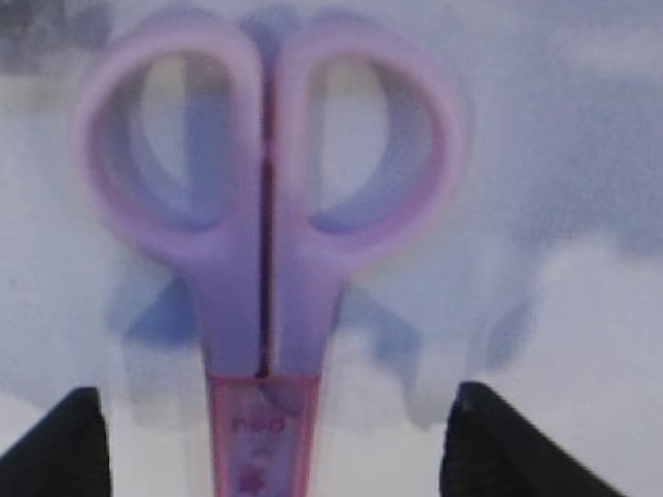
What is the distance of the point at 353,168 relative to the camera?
0.111 metres

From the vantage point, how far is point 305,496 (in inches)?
5.44

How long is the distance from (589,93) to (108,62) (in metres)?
0.066

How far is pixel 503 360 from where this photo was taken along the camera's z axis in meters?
0.130

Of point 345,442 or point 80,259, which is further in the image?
point 345,442

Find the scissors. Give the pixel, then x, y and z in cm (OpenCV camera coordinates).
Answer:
[269, 306], at (-0.9, 0.9, 11.5)

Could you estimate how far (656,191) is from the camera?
0.381 ft

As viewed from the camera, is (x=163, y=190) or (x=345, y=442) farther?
(x=345, y=442)

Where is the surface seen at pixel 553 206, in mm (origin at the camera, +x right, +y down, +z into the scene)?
(33, -6, 116)

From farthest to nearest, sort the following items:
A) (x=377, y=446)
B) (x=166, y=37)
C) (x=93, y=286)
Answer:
(x=377, y=446), (x=93, y=286), (x=166, y=37)

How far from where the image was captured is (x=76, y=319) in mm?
120

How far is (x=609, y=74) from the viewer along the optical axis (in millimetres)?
107

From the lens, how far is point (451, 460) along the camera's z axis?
0.116 metres

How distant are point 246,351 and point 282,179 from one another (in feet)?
0.094

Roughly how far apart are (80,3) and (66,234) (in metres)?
0.035

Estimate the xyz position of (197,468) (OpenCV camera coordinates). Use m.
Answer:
(-0.025, 0.041, 0.138)

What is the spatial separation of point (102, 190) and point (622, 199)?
76mm

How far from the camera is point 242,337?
0.115 metres
